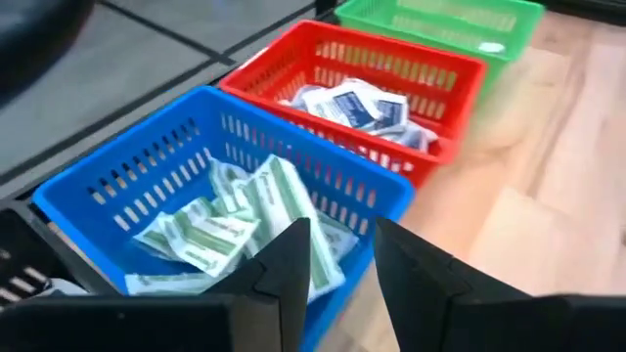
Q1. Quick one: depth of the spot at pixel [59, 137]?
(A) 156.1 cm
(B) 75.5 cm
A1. (A) 156.1 cm

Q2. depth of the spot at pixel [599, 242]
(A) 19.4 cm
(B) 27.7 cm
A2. (A) 19.4 cm

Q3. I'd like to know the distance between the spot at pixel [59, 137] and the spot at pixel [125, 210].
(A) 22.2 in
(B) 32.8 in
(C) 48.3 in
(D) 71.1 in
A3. (D) 71.1 in

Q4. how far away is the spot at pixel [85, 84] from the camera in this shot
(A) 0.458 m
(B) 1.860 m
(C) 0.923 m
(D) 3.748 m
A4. (B) 1.860 m

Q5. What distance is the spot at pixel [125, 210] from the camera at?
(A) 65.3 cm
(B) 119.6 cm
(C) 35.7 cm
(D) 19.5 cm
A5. (D) 19.5 cm

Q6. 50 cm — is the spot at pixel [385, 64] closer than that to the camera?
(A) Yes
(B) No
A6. (A) Yes

